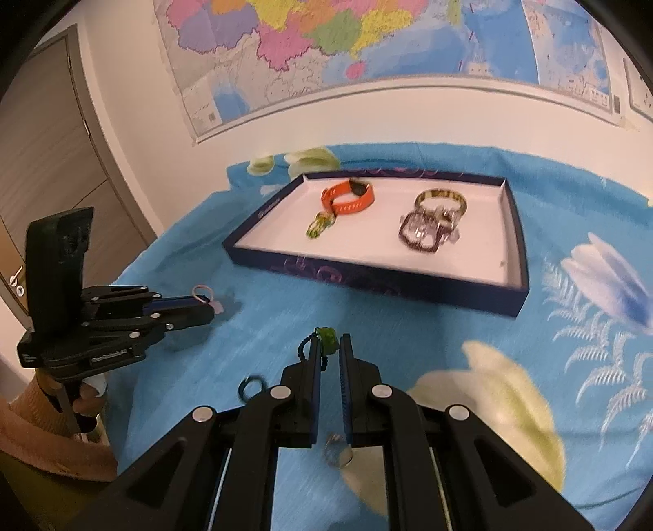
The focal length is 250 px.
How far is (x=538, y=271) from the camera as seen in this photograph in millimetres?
165

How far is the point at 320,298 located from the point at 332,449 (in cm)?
12.3

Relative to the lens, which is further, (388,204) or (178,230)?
(178,230)

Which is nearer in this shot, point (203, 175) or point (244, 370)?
point (244, 370)

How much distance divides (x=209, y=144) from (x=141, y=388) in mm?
626

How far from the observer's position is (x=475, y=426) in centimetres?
5.3

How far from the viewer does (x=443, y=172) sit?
268 mm

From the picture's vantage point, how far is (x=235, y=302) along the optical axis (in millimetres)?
240

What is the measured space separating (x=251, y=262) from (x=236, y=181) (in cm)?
40.9

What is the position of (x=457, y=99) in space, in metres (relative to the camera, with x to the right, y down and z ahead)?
(0.184, -0.262, 0.250)

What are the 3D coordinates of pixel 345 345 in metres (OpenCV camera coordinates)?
(0.007, 0.027, 0.106)

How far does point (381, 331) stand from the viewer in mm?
175

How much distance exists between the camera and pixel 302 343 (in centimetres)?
18.1

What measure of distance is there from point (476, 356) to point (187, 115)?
801 millimetres

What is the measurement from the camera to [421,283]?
0.554 feet

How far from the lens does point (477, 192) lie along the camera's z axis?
10.09 inches

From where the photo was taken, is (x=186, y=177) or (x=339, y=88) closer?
(x=339, y=88)

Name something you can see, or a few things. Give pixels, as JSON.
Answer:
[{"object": "green-bead cord", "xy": [327, 336]}]
